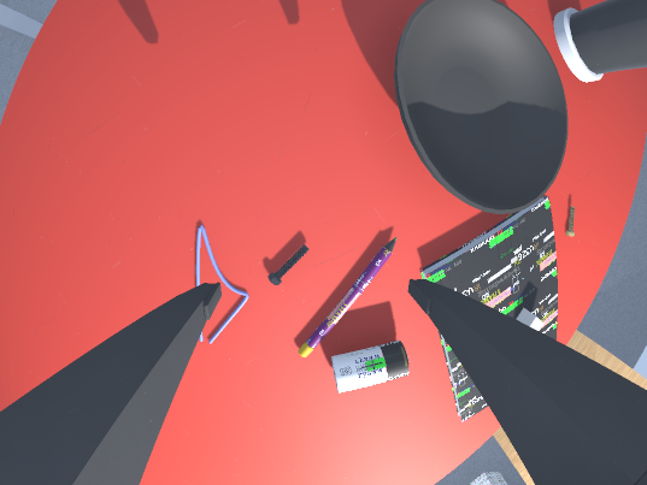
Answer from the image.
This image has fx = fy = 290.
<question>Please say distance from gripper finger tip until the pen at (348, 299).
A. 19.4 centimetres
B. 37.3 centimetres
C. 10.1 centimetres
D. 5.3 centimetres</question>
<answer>C</answer>
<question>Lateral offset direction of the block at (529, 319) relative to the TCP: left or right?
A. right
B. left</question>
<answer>A</answer>
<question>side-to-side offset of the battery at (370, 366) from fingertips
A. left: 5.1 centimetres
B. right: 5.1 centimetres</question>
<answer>B</answer>
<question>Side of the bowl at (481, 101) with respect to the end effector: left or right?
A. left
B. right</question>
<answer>B</answer>
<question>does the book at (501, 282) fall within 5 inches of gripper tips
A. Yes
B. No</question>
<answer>B</answer>
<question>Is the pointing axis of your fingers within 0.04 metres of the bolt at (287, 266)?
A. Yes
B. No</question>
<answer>A</answer>
